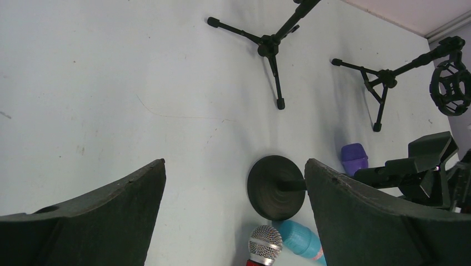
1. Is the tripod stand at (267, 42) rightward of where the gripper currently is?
yes
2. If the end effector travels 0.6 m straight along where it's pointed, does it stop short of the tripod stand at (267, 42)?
no
